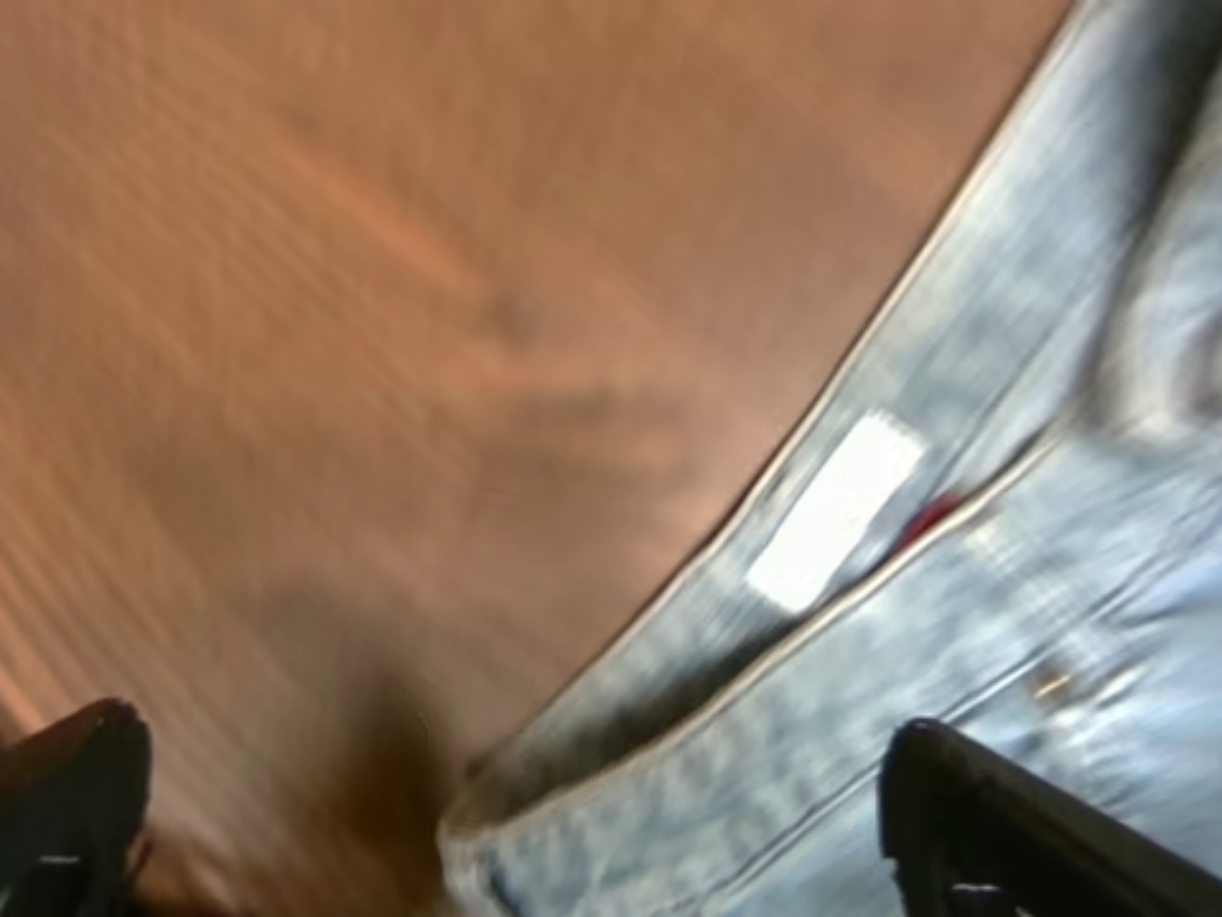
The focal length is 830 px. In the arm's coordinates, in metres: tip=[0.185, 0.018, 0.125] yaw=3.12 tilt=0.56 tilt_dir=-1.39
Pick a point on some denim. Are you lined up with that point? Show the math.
Denim: pixel (1098, 622)
Going straight down, the gripper lands at: (578, 627)
Gap right in the picture ≈ 0.132 m
Gap up in the picture ≈ 0.004 m
Picture right, in the arm's axes = (cos(yaw), sin(yaw)) = (cos(3.12), sin(3.12)) = (-1.000, 0.022)
Picture up, in the arm's axes = (-sin(yaw), cos(yaw)) = (-0.022, -1.000)
Move = gap right · picture right + gap up · picture up = 0.132 · (-1.000, 0.022) + 0.004 · (-0.022, -1.000) = (-0.132, -0.001) m
Target = tip + move = (0.185, 0.018) + (-0.132, -0.001) = (0.053, 0.017) m
Distance to move = √((-0.132)² + (-0.001)²) = 0.132 m
Lined up (within 0.02 m)? 0.132 ≥ 0.02, so no
